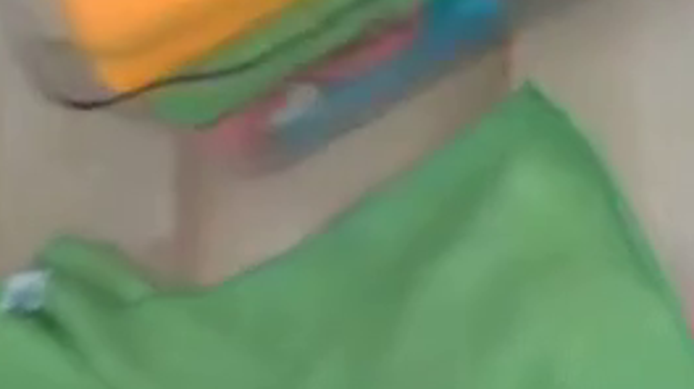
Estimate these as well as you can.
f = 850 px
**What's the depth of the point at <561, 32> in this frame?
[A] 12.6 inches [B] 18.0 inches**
[A]

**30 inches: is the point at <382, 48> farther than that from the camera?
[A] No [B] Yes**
[A]

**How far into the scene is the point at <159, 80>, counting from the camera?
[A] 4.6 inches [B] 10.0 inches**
[B]

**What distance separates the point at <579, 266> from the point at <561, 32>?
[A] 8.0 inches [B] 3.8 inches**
[B]

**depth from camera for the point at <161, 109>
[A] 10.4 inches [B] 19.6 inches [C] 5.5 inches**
[A]

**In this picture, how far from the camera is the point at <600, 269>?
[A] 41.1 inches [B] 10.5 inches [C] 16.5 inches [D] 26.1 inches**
[B]

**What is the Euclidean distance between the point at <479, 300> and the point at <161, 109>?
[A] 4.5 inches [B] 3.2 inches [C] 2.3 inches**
[A]

